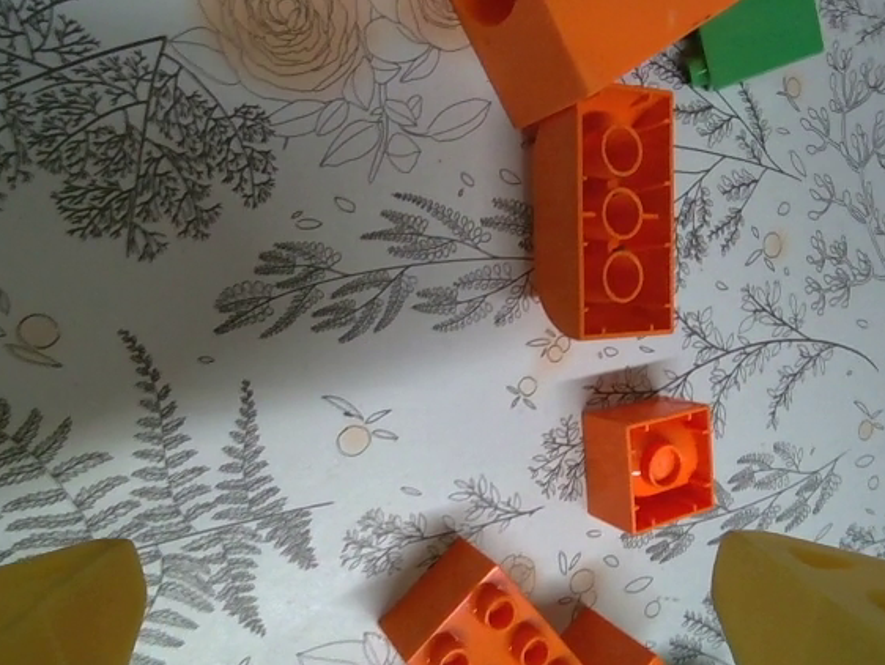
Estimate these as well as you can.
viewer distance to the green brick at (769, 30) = 16.9 centimetres
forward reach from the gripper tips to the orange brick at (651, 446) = 7.4 centimetres
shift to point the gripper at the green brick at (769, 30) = 9.6 centimetres to the right, 7.5 centimetres up
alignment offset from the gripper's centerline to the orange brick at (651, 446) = 6.5 centimetres to the right, 3.2 centimetres down
